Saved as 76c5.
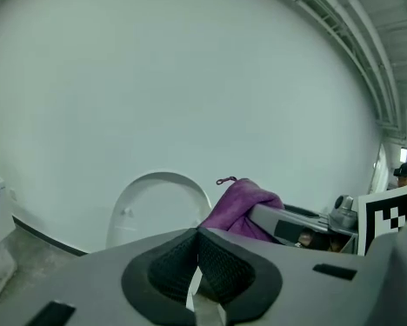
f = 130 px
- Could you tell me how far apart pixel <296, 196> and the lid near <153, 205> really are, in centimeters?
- Best guess: 74.6 cm.
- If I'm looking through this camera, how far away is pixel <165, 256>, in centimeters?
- Looks like 6.3 cm.
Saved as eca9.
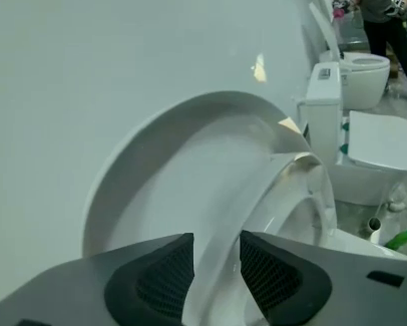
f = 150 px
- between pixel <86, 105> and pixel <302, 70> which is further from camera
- Pixel <302, 70> is more distant.
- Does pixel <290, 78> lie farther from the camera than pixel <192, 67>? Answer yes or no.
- yes
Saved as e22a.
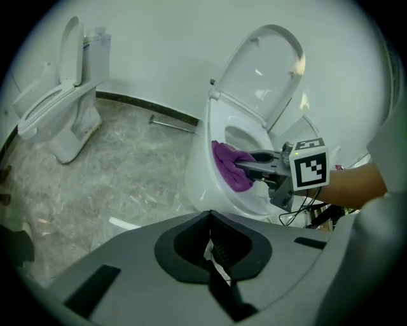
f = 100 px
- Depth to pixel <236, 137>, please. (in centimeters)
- Pixel <236, 137> sits about 50.2 cm away.
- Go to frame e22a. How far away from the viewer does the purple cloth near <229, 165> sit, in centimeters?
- It's roughly 21.7 cm from the lens.
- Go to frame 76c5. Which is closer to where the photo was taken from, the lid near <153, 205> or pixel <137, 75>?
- The closer one is the lid near <153, 205>.
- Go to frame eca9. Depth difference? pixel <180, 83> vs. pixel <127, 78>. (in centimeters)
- Pixel <180, 83> is farther by 9.1 cm.
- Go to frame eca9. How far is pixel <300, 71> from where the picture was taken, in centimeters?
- Looks like 91.7 cm.
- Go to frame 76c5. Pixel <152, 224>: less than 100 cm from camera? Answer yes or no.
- yes
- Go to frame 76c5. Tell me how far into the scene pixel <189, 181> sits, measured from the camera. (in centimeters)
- Its depth is about 44.8 cm.
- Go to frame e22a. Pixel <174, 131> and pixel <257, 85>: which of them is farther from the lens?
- The farther one is pixel <174, 131>.
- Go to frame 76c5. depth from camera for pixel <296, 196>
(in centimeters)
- That's 66.8 cm.
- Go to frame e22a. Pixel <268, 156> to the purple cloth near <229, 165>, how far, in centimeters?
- I get 10.3 cm.
